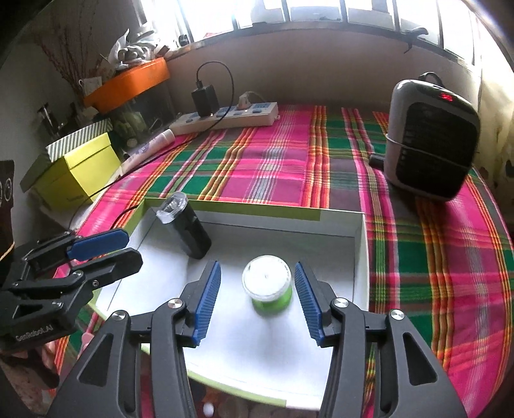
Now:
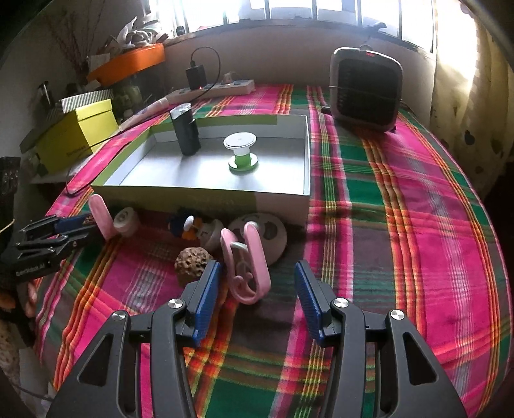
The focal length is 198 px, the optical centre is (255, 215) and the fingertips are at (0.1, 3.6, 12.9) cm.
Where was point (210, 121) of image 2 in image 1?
[220, 207]
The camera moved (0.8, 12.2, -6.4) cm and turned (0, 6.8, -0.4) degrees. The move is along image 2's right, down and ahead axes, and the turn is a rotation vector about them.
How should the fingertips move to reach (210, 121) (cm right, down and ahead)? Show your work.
Match in image 1: (220, 207)
Lens distortion: too large to triangulate
Estimated depth ≈ 24.9 cm
Right of the camera ≈ -6.3 cm
Down from the camera ≈ -13.1 cm
Offset = (right, down, depth) − fingertips = (-6.3, -13.1, 24.9) − (0.1, 3.6, 12.9) = (-6.4, -16.7, 12.0) cm
Between the fingers? no
